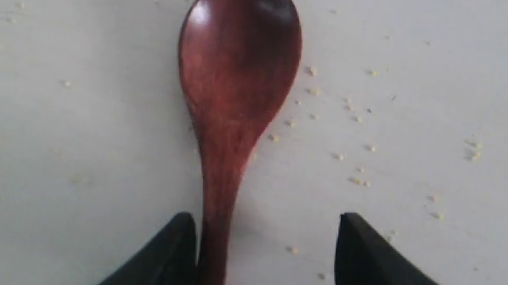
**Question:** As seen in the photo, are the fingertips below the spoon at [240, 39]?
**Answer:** Yes.

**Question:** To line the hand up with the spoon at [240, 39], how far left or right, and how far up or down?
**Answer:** Left 1 cm and up 5 cm.

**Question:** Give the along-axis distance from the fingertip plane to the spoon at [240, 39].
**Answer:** Around 3 cm.

